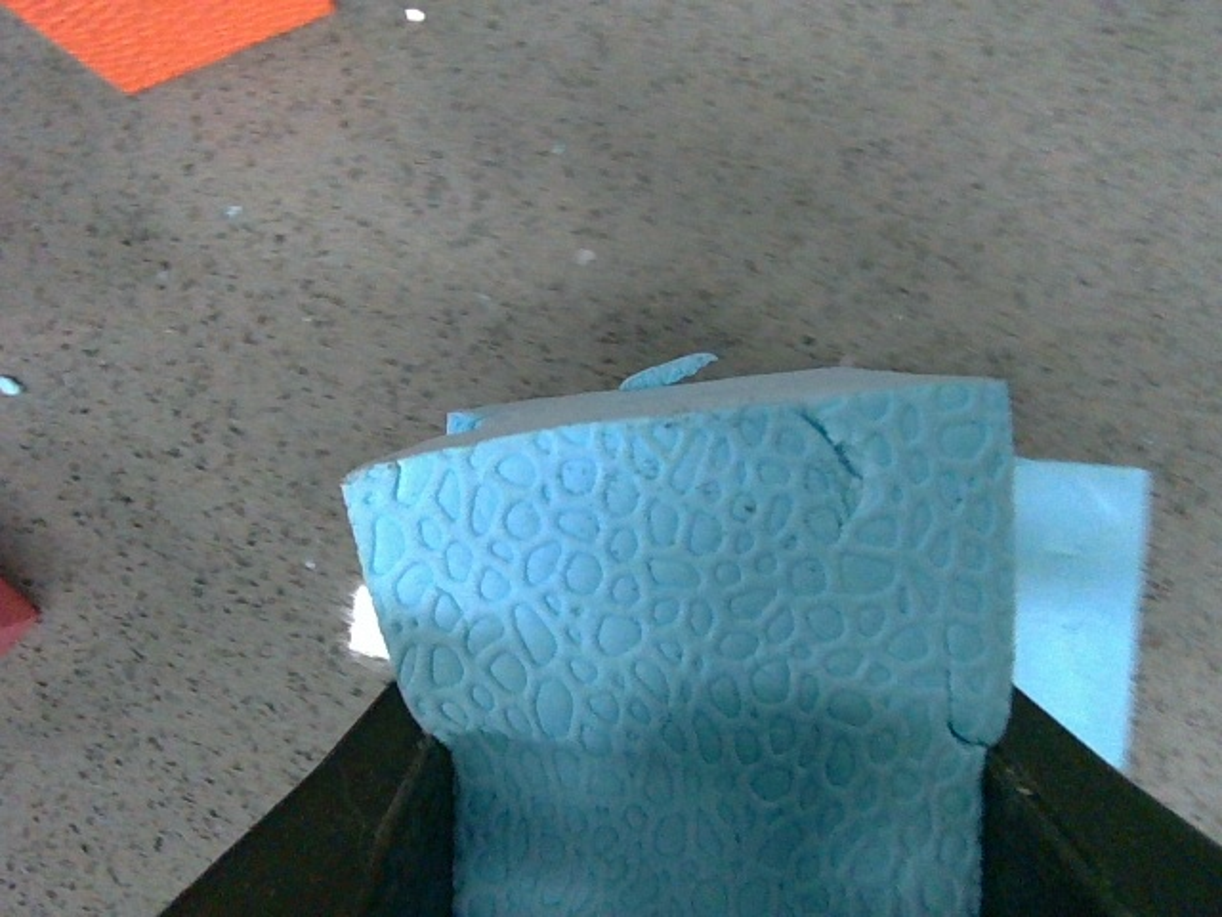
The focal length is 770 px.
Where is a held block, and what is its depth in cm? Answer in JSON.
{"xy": [707, 652], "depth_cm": 6.9}
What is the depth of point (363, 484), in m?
0.07
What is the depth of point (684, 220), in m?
0.20
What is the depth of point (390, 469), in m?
0.07
